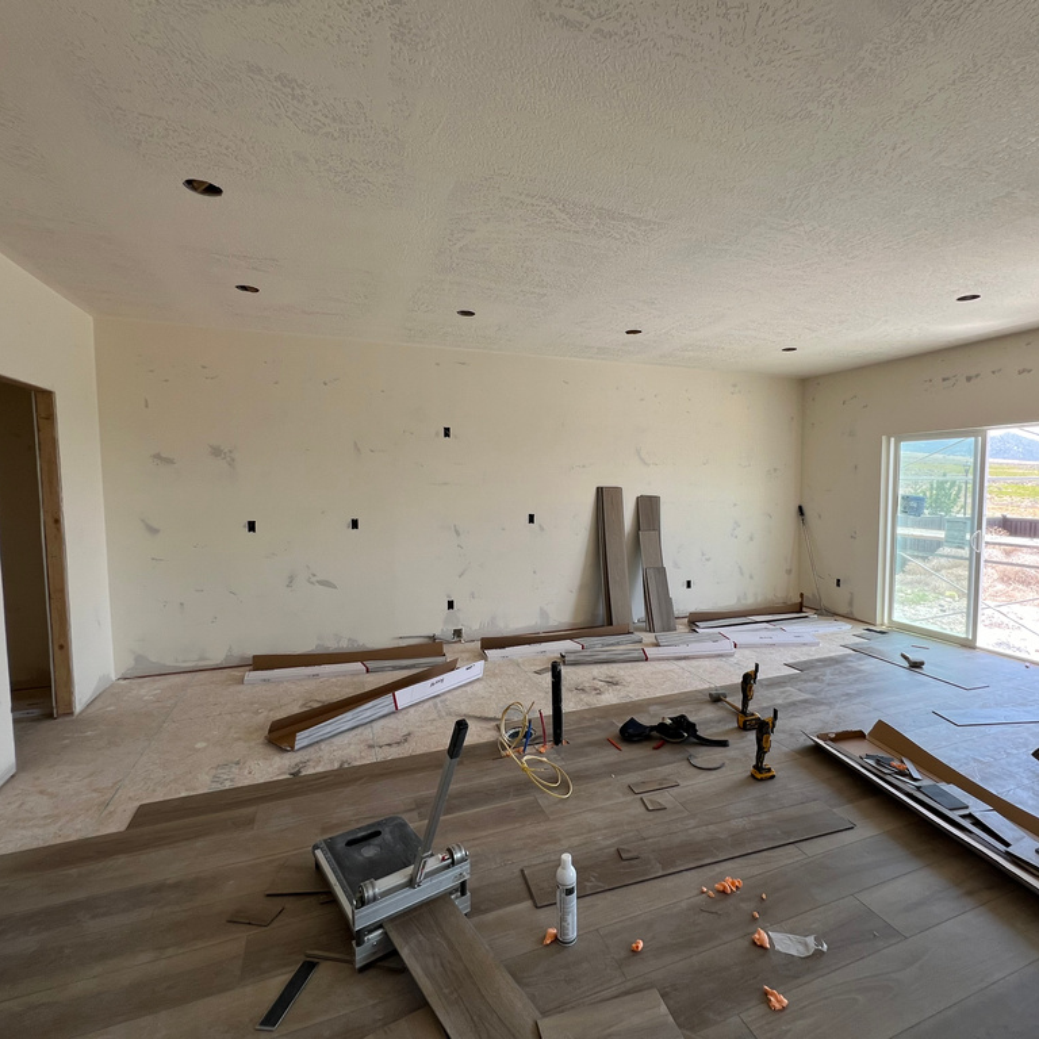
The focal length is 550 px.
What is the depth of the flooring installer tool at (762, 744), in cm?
291.0
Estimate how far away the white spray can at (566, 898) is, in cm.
182.1
